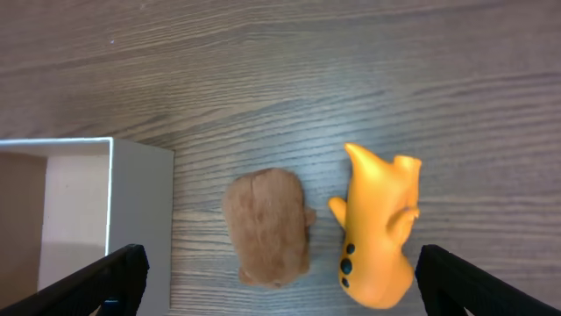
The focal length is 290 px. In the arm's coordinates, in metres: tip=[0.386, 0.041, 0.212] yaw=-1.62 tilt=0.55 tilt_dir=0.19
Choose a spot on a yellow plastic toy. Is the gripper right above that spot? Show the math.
Yellow plastic toy: at (377, 215)
Spot straight below the gripper: (307, 211)
Offset right in the picture ≈ 0.061 m
Offset up in the picture ≈ 0.000 m
Picture right, in the arm's axes = (cos(yaw), sin(yaw)) = (cos(-1.62), sin(-1.62)) = (-0.049, -0.999)
Picture up, in the arm's axes = (-sin(yaw), cos(yaw)) = (0.999, -0.049)
Move = offset right * picture right + offset up * picture up = 0.061 * (-0.049, -0.999) + 0.000 * (0.999, -0.049) = (-0.003, -0.061) m
Target = tip + move = (0.386, 0.041) + (-0.003, -0.061) = (0.383, -0.020) m
Length of the move = sqrt((-0.003)^2 + (-0.061)^2) = 0.061 m
Lined up (within 0.02 m)? 0.061 >= 0.02, so no
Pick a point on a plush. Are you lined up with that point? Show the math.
Plush: at (269, 219)
Spot straight below the gripper: (307, 211)
Offset right in the picture ≈ -0.028 m
Offset up in the picture ≈ -0.002 m
Picture right, in the arm's axes = (cos(yaw), sin(yaw)) = (cos(-1.62), sin(-1.62)) = (-0.049, -0.999)
Picture up, in the arm's axes = (-sin(yaw), cos(yaw)) = (0.999, -0.049)
Move = offset right * picture right + offset up * picture up = -0.028 * (-0.049, -0.999) + (-0.002) * (0.999, -0.049) = (-0.001, 0.028) m
Target = tip + move = (0.386, 0.041) + (-0.001, 0.028) = (0.385, 0.069) m
Length of the move = sqrt((-0.001)^2 + 0.028^2) = 0.028 m
Lined up (within 0.02 m)? 0.028 >= 0.02, so no
